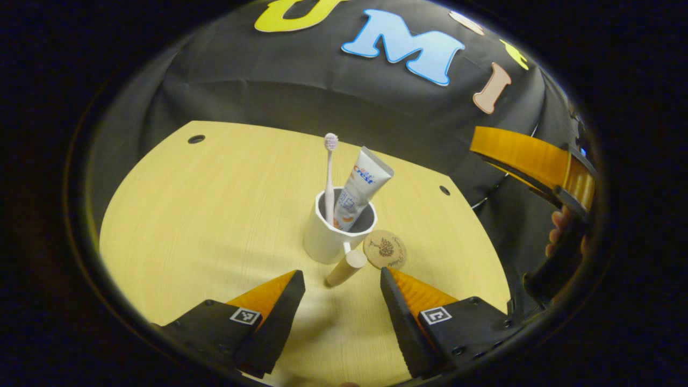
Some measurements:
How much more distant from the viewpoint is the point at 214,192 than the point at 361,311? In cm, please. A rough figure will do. 6 centimeters
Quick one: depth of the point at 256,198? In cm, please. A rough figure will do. 28 centimeters
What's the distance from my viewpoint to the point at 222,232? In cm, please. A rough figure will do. 21 centimeters
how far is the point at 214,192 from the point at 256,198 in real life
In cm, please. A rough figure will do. 9 centimeters
